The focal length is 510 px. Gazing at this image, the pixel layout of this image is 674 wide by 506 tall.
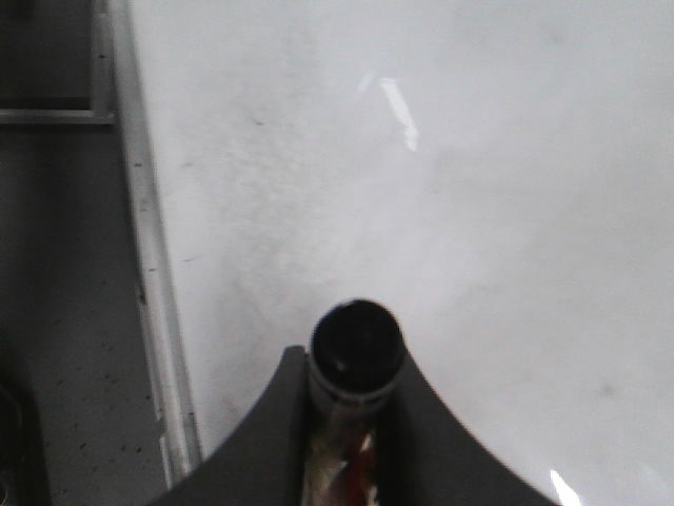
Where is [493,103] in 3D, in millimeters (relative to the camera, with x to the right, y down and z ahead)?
(80, -72, 271)

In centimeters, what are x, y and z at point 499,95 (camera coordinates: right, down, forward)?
(8.3, -7.7, 27.1)

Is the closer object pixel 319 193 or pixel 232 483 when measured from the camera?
pixel 232 483

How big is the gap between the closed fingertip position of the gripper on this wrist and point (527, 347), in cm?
14.9

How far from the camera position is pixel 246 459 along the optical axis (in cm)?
7.4

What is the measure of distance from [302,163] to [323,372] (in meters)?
0.245

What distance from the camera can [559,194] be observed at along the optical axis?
0.821 ft

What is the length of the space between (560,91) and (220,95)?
8.48 inches

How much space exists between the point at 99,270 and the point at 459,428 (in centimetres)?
102.5

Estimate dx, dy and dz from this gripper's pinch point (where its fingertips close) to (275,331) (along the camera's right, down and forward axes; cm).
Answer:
(-3.9, 2.0, 18.4)

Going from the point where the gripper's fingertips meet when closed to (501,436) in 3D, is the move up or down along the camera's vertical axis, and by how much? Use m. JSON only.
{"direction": "down", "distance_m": 0.057}

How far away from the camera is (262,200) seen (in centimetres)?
32.3

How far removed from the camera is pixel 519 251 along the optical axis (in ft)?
0.816

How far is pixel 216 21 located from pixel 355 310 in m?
0.347

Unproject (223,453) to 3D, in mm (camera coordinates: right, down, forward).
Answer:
(-17, 31, 76)

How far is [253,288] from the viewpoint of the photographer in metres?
0.313

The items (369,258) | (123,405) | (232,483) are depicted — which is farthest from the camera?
(123,405)

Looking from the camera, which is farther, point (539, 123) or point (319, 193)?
point (319, 193)

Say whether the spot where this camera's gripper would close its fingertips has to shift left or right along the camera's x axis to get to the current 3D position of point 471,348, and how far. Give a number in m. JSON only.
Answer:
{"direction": "right", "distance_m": 0.062}

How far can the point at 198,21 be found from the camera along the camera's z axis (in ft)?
1.247

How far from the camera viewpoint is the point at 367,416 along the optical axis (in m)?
0.085

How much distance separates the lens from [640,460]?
0.212m

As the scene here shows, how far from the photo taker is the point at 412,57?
0.293m

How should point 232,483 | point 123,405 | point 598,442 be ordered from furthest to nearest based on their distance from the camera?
1. point 123,405
2. point 598,442
3. point 232,483

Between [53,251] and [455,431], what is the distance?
3.452 ft

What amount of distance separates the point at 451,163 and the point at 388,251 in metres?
0.057

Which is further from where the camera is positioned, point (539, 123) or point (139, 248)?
point (139, 248)
